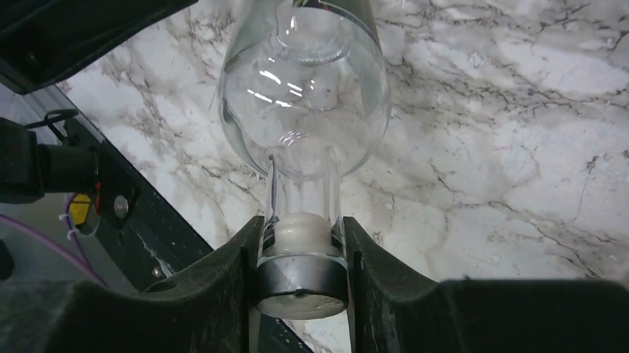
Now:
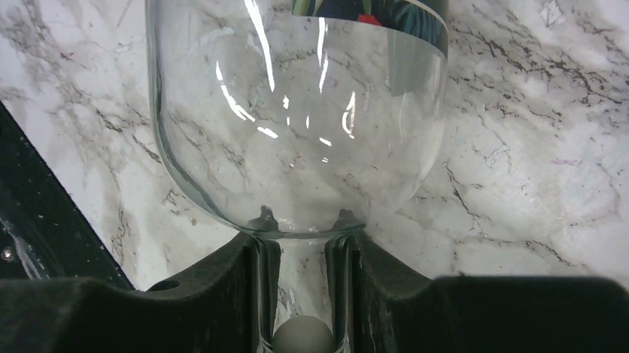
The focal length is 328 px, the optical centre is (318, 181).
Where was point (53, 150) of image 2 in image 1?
[176, 197]
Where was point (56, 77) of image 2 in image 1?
[173, 149]
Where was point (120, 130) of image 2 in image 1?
[219, 176]
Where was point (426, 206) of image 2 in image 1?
[422, 191]
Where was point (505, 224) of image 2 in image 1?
[473, 194]
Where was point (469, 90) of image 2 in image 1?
[436, 114]
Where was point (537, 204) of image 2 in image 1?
[490, 177]
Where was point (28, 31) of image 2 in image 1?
[151, 123]
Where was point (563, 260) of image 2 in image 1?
[513, 210]
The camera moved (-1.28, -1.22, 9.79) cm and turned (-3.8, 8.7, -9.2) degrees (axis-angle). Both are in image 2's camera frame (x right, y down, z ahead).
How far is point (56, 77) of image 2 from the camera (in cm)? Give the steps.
Same point in image 1: (173, 149)
Lens distortion: small
Corrected for the turn = (173, 149) rotated by (3.8, -8.7, 9.2) degrees = (116, 94)
Disparity in x = 116 - 56 = 60 px
Pixels from centre = 116 - 318 = -202 px
Depth = (focal length * move right - pixels from centre * move ahead) / disparity = (328 * (-1.28) - (-202) * 9.79) / 60 = (-419.84 - (-1977.58)) / 60 = 1557.74 / 60 = 26.0 cm
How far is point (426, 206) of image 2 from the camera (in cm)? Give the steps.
Same point in image 1: (422, 191)
Lens distortion: small
Corrected for the turn = (422, 191) rotated by (3.8, -8.7, 9.2) degrees = (368, 181)
Disparity in x = 368 - 426 = -58 px
Pixels from centre = 368 - 318 = 50 px
Depth = (focal length * move right - pixels from centre * move ahead) / disparity = (328 * (-1.28) - 50 * 9.79) / (-58) = (-419.84 - 489.5) / (-58) = -909.34 / (-58) = 15.7 cm
